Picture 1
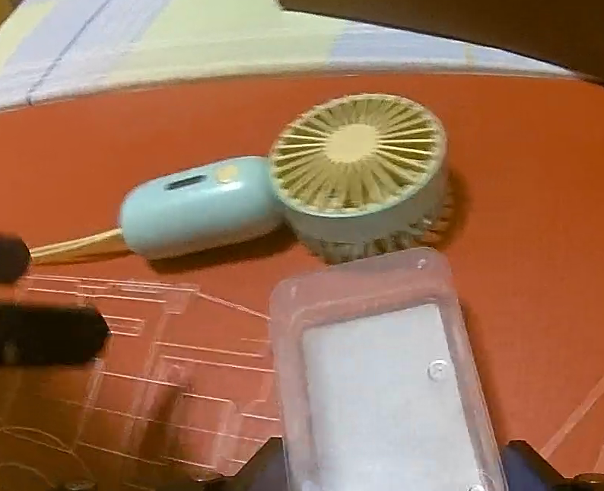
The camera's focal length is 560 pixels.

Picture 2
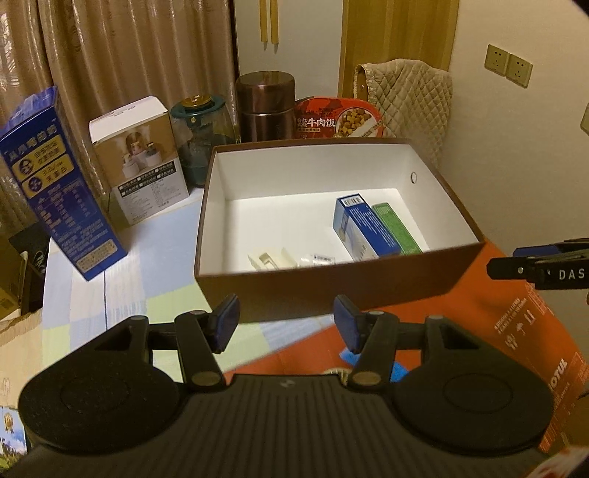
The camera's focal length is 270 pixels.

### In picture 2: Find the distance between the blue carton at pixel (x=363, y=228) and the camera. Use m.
0.360 meters.

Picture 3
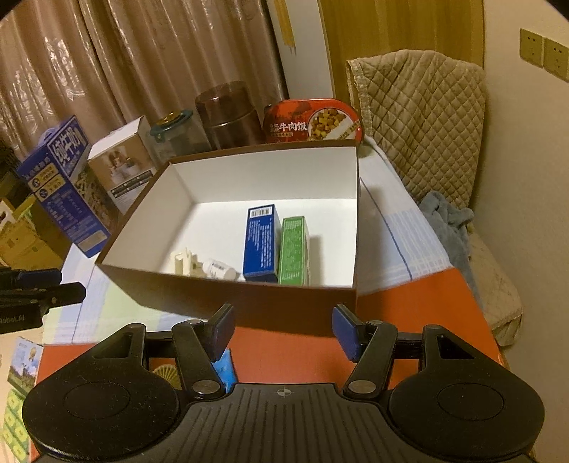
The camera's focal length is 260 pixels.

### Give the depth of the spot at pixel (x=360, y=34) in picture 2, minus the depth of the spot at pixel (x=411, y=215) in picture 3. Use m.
0.129 meters.

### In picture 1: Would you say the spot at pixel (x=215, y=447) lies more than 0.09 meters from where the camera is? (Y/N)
Y.

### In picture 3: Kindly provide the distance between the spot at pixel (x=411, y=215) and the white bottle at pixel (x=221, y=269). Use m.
0.308 meters.

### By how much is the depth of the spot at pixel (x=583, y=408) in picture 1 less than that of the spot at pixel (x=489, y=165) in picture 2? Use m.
0.597 meters.

